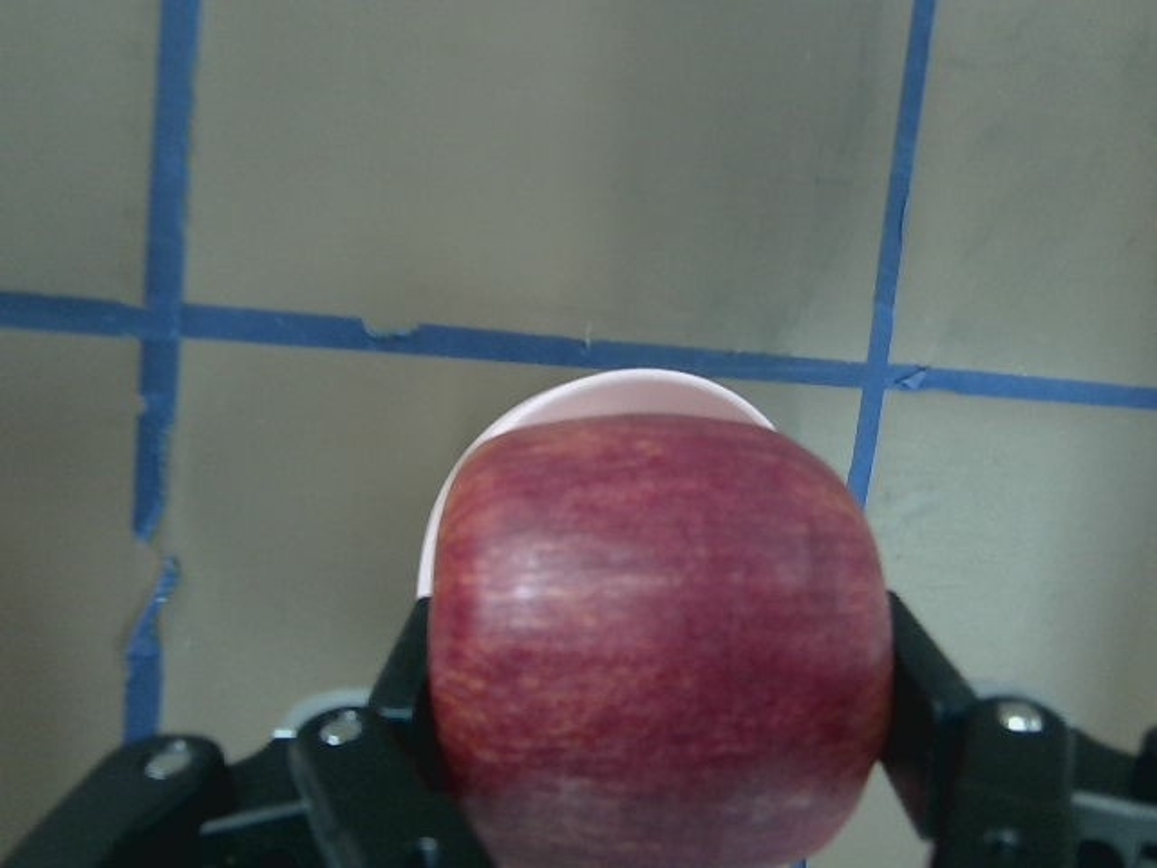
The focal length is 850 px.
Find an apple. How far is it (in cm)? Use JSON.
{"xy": [660, 632], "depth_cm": 11.6}
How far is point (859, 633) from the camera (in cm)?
12.5
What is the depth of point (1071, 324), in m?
0.352
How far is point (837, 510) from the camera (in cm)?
13.6
